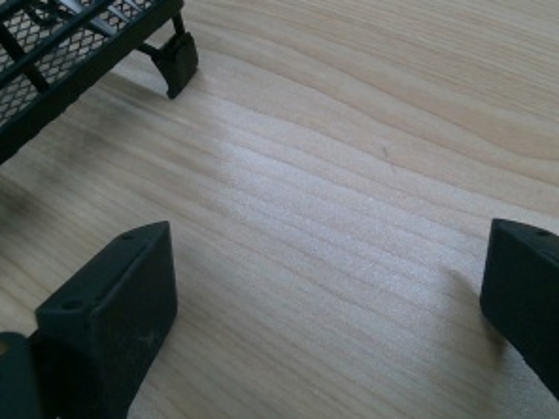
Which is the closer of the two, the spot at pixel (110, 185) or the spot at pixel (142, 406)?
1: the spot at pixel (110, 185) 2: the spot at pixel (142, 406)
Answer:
2
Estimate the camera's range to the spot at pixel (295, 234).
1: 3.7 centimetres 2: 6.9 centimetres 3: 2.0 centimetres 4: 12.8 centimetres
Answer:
4
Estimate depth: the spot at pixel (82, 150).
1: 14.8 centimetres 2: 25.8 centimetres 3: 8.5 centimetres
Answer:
1
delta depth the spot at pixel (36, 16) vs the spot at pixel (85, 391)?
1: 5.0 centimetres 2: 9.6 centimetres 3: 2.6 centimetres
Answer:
2
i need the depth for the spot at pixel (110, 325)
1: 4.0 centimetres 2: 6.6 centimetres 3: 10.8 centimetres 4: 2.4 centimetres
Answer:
2
